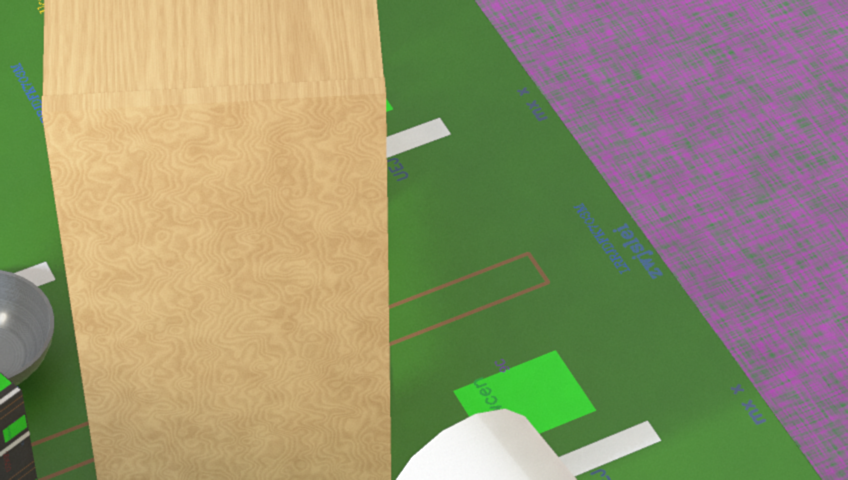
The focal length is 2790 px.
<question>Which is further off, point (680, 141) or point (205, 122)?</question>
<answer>Point (680, 141)</answer>
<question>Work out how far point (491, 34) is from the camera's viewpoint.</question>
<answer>About 2.45 m</answer>
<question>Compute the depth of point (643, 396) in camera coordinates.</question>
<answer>About 2.19 m</answer>
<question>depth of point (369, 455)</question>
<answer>About 1.98 m</answer>
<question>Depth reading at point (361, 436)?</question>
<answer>About 1.97 m</answer>
